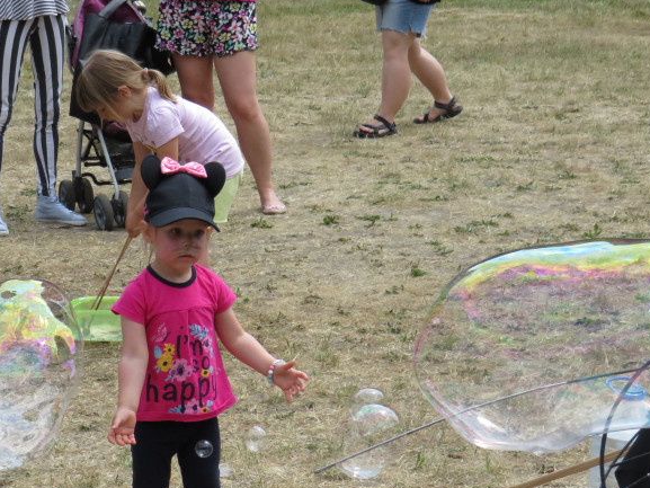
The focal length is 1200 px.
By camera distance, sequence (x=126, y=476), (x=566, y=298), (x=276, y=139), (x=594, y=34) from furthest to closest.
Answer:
(x=594, y=34) > (x=276, y=139) > (x=126, y=476) > (x=566, y=298)

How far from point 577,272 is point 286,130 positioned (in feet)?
17.5

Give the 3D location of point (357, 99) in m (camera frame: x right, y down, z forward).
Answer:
(0.24, -1.07, 8.92)

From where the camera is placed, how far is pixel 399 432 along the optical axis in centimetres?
352

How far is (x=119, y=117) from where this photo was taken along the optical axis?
406 cm

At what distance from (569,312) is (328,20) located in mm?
10185

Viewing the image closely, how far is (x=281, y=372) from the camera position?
2.83 metres

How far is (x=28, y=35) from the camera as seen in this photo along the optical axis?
5.63m

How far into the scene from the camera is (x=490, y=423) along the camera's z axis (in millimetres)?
2824

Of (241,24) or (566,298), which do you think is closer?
(566,298)

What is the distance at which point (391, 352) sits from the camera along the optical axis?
432cm

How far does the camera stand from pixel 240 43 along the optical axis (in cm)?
560

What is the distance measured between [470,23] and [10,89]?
24.0ft

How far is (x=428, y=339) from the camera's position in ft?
9.49

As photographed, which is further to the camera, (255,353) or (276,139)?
(276,139)

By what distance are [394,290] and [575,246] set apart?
2.04m

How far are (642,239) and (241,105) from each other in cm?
307

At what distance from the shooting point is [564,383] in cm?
273

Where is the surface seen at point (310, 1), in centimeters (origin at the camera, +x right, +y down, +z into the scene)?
(-17, -285, 1403)

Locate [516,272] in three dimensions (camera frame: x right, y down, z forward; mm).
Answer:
(457, 67, 2900)

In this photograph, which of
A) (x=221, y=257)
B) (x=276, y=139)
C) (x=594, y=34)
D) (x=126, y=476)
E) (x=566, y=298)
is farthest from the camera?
(x=594, y=34)

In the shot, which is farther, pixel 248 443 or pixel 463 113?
pixel 463 113

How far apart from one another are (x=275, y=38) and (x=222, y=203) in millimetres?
7431
